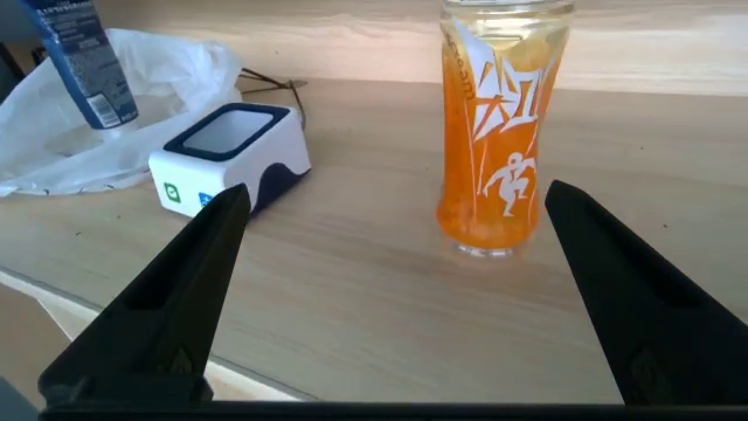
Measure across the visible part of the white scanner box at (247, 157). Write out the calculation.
True size ≈ 13.5 cm
Opposite edges: (152, 176), (306, 146)
Size in pixels = sqrt((306 - 152)^2 + (176 - 146)^2) = 157 px
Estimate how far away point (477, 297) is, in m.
0.243
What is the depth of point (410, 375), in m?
0.206
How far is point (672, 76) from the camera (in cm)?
45.6
